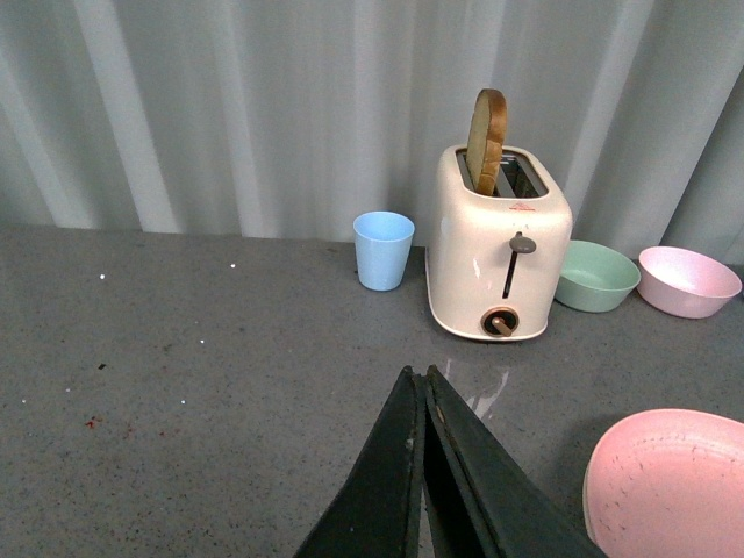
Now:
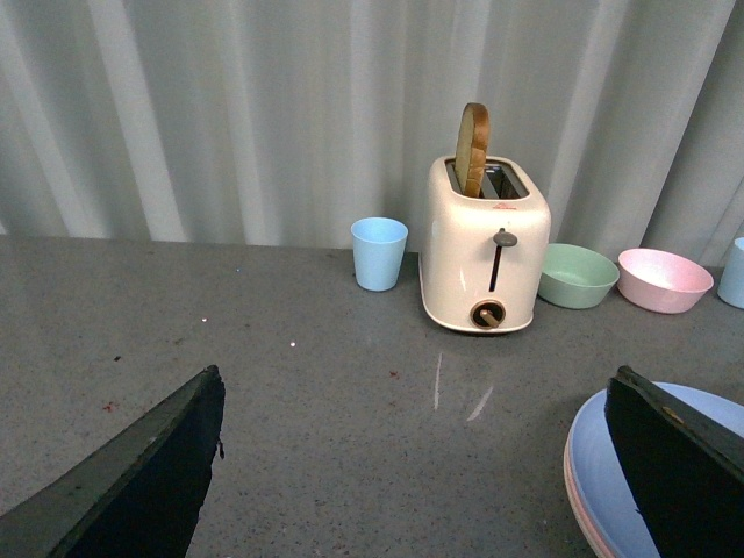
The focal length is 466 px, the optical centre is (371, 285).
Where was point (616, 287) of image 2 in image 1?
[636, 289]
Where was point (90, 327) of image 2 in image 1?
[74, 329]
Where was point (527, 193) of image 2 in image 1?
[545, 190]
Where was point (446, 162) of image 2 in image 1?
[458, 152]
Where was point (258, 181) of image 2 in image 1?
[254, 171]
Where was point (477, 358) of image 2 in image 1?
[487, 368]
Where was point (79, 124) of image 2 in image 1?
[61, 108]
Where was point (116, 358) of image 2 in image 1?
[101, 366]
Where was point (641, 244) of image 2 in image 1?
[662, 240]
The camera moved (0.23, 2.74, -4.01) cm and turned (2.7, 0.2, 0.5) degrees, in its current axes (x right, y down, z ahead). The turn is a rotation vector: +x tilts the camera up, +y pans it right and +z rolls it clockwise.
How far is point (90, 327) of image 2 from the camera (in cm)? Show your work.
In image 1: (74, 329)
Lens distortion: small
With the camera's turn undone = (74, 329) rotated by (-2.7, -0.2, -0.5) degrees = (70, 354)
Disparity in y = 354 - 327 = 27 px
Pixels from centre = 354 - 285 = 69 px
Depth = (focal length * move down - pixels from centre * move ahead) / disparity = (466 * 2.74 - 69 * (-4.01)) / 27 = (1276.84 - (-276.69)) / 27 = 1553.53 / 27 = 57.5 cm
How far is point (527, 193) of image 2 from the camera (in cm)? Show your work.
In image 1: (545, 190)
Lens distortion: small
With the camera's turn undone = (545, 190) rotated by (-2.7, -0.2, -0.5) degrees = (541, 211)
Disparity in y = 211 - 193 = 18 px
Pixels from centre = 211 - 285 = -74 px
Depth = (focal length * move down - pixels from centre * move ahead) / disparity = (466 * 2.74 - (-74) * (-4.01)) / 18 = (1276.84 - 296.74) / 18 = 980.1 / 18 = 54.5 cm
